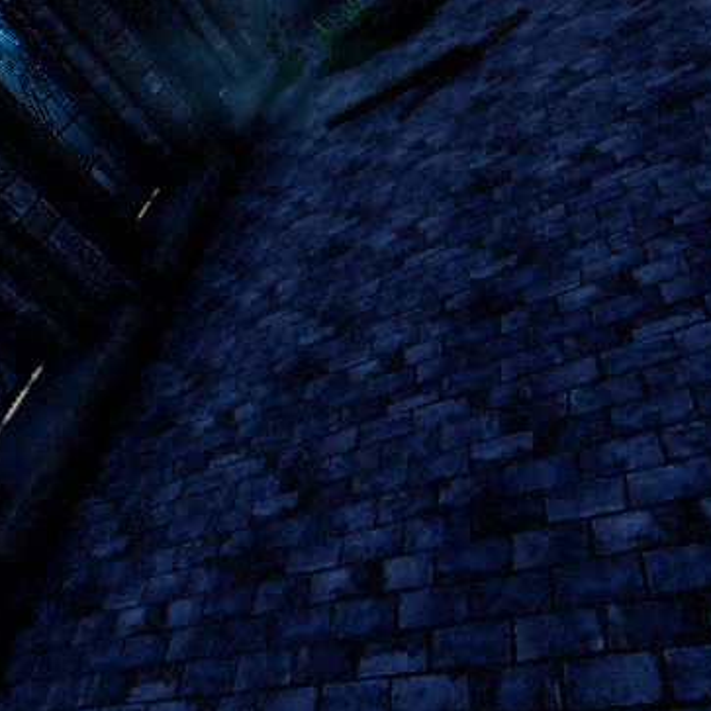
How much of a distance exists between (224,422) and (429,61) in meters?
4.93

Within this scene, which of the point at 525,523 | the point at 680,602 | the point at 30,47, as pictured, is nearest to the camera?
the point at 680,602

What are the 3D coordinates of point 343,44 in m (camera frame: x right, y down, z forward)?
(-0.15, -4.89, 9.73)

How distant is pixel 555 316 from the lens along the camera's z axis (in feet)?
11.9

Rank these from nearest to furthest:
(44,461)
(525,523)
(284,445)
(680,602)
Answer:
1. (680,602)
2. (525,523)
3. (284,445)
4. (44,461)

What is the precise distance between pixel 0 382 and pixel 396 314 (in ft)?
11.3

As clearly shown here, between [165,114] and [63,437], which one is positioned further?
[165,114]

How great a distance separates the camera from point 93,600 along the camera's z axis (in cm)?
432

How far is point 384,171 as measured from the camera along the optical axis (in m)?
6.28

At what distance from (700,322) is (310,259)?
3.65 m

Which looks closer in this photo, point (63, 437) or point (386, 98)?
point (63, 437)

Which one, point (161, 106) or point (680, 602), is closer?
point (680, 602)

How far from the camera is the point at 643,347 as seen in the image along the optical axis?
3.12 metres

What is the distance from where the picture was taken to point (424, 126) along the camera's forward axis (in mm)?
6490

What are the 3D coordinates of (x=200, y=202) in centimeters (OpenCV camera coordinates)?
(-175, -176, 726)

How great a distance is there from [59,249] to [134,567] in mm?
3051

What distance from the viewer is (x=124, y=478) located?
5135 mm

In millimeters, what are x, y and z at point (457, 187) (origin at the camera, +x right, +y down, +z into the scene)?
(883, -1442, 5262)

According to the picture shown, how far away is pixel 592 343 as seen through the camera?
3327 mm

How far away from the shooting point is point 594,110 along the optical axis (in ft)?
15.9

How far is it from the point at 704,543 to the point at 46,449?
4.37 meters

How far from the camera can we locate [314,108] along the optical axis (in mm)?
9061

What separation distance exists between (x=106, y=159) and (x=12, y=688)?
5.42 m
